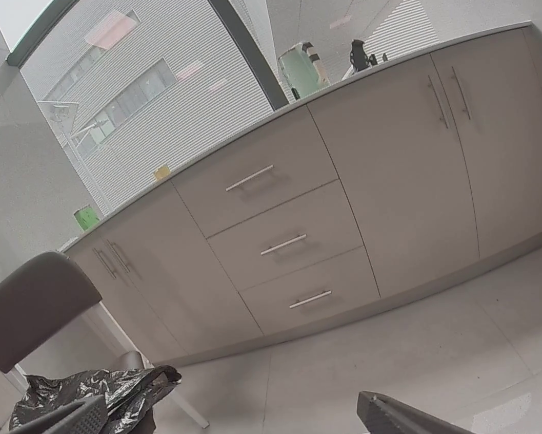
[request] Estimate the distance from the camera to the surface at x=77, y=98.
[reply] Its depth is about 123.6 cm.
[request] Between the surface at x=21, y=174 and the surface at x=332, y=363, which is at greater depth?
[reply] The farther one is the surface at x=21, y=174.
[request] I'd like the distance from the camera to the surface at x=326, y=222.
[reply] Roughly 79.5 cm.
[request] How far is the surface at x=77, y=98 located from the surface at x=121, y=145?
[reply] 40.8 cm or so.
